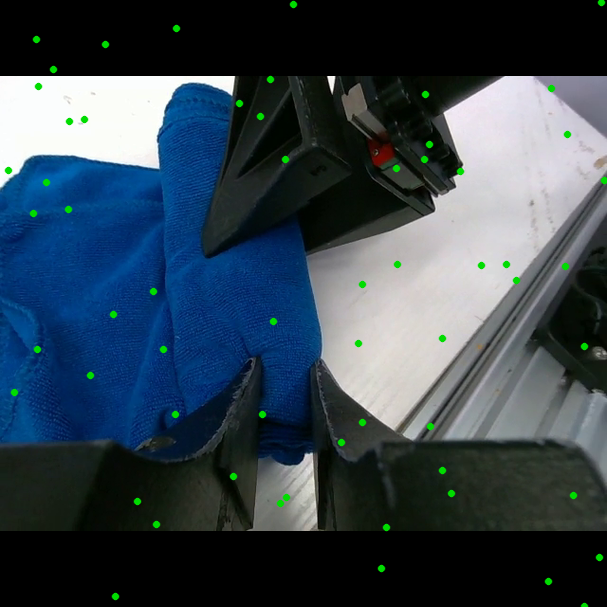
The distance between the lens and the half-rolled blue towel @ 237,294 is 14.8 cm.
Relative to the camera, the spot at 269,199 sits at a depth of 13.1 cm.
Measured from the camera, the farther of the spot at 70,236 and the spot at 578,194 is the spot at 578,194.
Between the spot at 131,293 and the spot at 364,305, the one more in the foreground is the spot at 131,293.
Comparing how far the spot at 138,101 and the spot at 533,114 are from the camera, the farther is the spot at 533,114.
